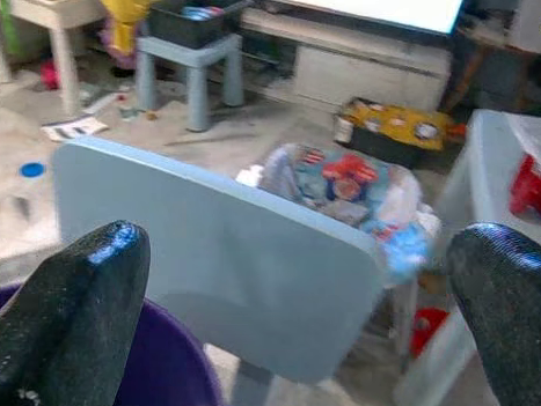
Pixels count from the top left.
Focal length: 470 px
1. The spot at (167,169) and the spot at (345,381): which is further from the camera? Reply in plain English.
Of the two, the spot at (167,169) and the spot at (345,381), the farther is the spot at (345,381).
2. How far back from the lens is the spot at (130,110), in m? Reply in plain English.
The z-distance from the camera to the spot at (130,110) is 1.574 m.
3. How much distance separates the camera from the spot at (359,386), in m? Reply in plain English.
The spot at (359,386) appears at a camera distance of 0.902 m.
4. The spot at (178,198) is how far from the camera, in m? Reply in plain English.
Along the camera's viewing axis, the spot at (178,198) is 0.411 m out.
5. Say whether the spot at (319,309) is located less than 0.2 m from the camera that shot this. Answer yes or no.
no
